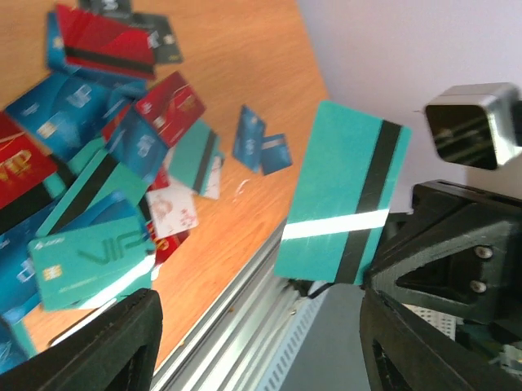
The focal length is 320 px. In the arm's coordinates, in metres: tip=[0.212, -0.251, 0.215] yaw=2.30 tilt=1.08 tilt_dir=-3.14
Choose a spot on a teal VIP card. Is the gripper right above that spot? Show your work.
Teal VIP card: at (356, 151)
Going straight down, the gripper lands at: (29, 287)
Gap right in the picture ≈ 0.060 m
Gap up in the picture ≈ 0.067 m
Picture right, in the arm's axes = (cos(yaw), sin(yaw)) = (cos(2.30), sin(2.30)) = (-0.666, 0.746)
Picture up, in the arm's axes = (-sin(yaw), cos(yaw)) = (-0.746, -0.666)
Move = gap right * picture right + gap up * picture up = 0.060 * (-0.666, 0.746) + 0.067 * (-0.746, -0.666) = (-0.090, 0.000) m
New position = tip + move = (0.212, -0.251) + (-0.090, 0.000) = (0.122, -0.251) m
Length of the move = sqrt((-0.090)^2 + 0.000^2) = 0.090 m
Lined up (within 0.02 m)? 0.090 >= 0.02, so no
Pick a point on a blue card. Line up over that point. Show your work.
Blue card: at (276, 159)
Going straight down, the gripper lands at: (29, 287)
Gap right in the picture ≈ 0.293 m
Gap up in the picture ≈ 0.188 m
Picture right, in the arm's axes = (cos(yaw), sin(yaw)) = (cos(2.30), sin(2.30)) = (-0.666, 0.746)
Picture up, in the arm's axes = (-sin(yaw), cos(yaw)) = (-0.746, -0.666)
Move = gap right * picture right + gap up * picture up = 0.293 * (-0.666, 0.746) + 0.188 * (-0.746, -0.666) = (-0.335, 0.093) m
New position = tip + move = (0.212, -0.251) + (-0.335, 0.093) = (-0.123, -0.158) m
Length of the move = sqrt((-0.335)^2 + 0.093^2) = 0.348 m
Already lined up (within 0.02 m)? 0.348 >= 0.02, so no
